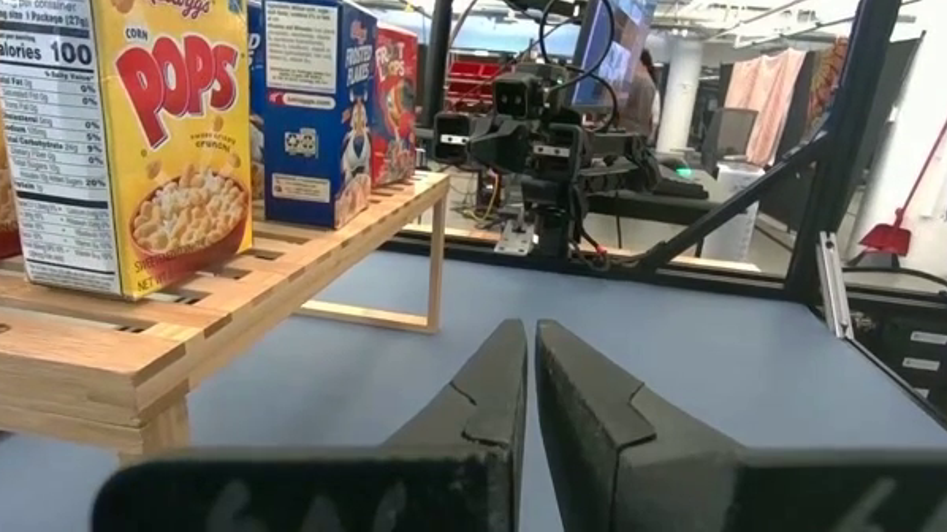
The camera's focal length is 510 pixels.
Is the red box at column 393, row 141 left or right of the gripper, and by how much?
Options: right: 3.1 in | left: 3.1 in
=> left: 3.1 in
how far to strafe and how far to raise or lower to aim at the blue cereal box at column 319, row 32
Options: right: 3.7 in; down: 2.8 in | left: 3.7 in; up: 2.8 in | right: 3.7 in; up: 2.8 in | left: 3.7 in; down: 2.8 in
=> left: 3.7 in; up: 2.8 in
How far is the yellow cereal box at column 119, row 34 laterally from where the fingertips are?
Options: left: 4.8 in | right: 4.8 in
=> left: 4.8 in
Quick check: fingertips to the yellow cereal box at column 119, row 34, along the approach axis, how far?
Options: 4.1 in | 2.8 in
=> 2.8 in
